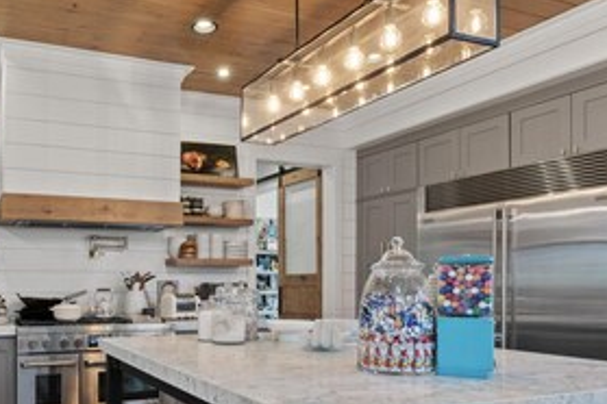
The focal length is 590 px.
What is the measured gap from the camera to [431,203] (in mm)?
5121

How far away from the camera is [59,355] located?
3778mm

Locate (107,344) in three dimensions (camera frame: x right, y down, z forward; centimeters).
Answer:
(-89, 65, 253)

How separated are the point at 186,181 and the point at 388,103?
1.84 metres

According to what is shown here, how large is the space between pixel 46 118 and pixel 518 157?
3.33 m

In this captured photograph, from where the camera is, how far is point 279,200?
6.82 m

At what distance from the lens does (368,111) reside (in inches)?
224

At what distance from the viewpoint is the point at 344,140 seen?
19.5 ft

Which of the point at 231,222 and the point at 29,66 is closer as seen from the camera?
the point at 29,66

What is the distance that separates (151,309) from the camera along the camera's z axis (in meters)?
4.77

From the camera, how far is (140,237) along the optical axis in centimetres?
490

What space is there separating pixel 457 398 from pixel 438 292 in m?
0.43

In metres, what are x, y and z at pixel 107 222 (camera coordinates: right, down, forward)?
(-1.49, 0.15, 4.32)

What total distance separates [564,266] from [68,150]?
11.3ft

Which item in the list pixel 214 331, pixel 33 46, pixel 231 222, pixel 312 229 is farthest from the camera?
pixel 312 229

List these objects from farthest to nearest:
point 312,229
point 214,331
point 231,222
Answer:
point 312,229, point 231,222, point 214,331

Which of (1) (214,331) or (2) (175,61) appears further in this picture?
(2) (175,61)

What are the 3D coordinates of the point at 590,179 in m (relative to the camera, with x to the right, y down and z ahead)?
(1.68, -0.10, 4.11)

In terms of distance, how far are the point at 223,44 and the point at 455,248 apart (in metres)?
2.31

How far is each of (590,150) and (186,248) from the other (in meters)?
2.96

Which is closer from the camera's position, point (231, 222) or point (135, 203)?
point (135, 203)

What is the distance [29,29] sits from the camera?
389 cm

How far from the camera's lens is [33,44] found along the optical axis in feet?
13.5
